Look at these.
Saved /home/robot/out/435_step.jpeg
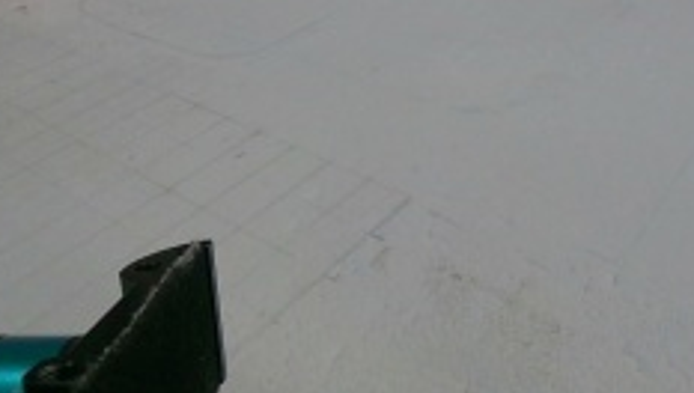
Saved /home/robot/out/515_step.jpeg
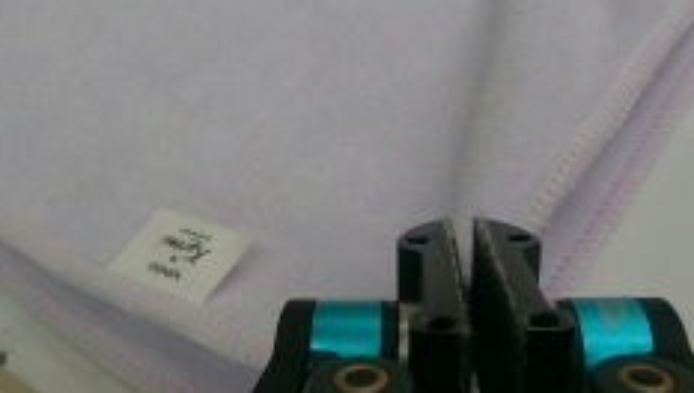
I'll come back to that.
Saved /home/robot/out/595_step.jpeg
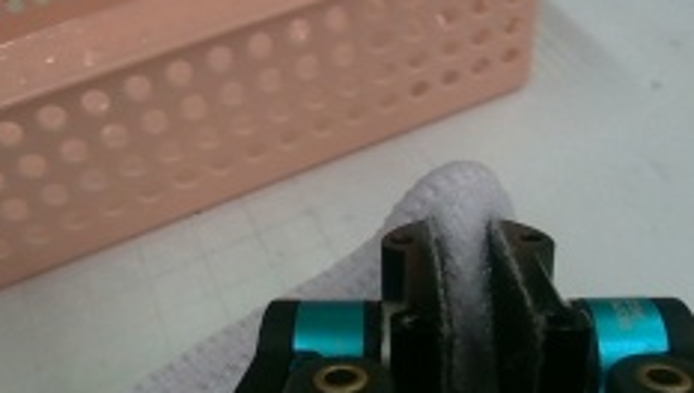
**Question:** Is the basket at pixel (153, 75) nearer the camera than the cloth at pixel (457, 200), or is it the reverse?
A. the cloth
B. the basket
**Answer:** A. the cloth

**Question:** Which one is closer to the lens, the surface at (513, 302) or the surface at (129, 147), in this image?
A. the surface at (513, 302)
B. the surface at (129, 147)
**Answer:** A. the surface at (513, 302)

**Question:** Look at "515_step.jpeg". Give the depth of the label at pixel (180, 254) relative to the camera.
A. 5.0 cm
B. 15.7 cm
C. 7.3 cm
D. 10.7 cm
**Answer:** B. 15.7 cm

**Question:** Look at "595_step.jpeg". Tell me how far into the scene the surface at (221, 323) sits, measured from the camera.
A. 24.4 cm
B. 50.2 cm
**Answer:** A. 24.4 cm

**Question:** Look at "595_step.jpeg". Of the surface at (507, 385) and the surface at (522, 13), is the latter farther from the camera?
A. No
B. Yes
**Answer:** B. Yes

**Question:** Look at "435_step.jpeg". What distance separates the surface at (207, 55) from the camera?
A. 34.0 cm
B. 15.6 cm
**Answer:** A. 34.0 cm

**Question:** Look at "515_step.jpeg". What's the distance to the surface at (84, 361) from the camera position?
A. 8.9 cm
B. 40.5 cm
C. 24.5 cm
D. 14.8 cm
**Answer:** D. 14.8 cm

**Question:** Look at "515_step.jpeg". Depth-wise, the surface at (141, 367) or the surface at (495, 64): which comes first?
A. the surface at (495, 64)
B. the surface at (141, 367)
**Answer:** B. the surface at (141, 367)

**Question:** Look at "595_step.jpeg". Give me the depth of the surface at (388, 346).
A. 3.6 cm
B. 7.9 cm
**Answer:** B. 7.9 cm

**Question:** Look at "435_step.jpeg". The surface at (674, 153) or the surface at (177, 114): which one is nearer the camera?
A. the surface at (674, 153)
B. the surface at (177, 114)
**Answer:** A. the surface at (674, 153)

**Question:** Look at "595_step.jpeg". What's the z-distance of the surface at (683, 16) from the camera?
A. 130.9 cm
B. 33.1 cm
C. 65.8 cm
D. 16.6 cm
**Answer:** B. 33.1 cm

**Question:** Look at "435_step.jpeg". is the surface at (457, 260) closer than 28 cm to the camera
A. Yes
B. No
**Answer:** A. Yes

